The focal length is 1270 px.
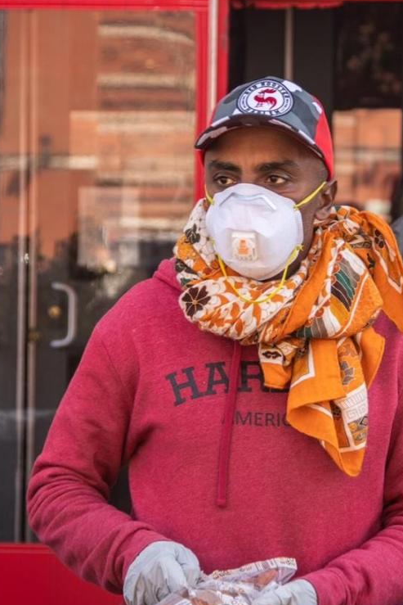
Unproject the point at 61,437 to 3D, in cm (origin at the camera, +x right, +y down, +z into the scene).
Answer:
(-22, 21, 202)

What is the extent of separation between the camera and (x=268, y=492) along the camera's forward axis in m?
1.91

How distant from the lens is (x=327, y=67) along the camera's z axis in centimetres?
570

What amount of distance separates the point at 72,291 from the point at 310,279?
2.06 meters

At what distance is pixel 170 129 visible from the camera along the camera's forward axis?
3947mm

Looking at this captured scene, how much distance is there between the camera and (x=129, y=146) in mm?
3964

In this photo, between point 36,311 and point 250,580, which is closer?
point 250,580

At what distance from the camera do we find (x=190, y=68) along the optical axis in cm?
393

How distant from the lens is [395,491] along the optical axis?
2013 mm

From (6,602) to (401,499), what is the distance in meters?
2.24

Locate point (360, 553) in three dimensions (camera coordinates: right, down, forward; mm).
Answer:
(235, 372, 1877)

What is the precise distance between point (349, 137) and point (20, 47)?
246cm

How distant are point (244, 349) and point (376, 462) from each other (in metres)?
0.27

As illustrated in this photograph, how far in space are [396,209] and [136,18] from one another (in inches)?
101

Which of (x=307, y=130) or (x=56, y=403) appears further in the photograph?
(x=56, y=403)

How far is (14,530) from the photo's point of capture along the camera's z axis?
402cm

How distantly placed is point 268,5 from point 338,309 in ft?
7.35

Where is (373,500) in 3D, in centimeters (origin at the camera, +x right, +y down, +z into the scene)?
(27, 31, 197)

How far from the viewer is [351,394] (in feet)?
6.25

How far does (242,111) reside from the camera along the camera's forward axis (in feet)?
6.55

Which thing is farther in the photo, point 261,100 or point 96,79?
point 96,79
